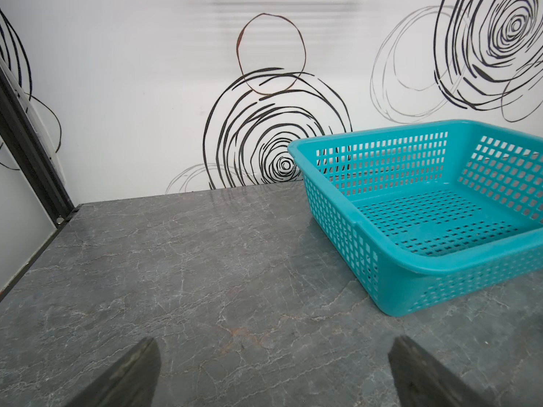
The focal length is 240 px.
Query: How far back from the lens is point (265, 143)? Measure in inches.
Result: 19.6
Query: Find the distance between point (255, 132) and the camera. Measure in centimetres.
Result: 48.8
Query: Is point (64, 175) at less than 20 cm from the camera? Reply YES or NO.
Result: NO
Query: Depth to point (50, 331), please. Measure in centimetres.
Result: 24.6
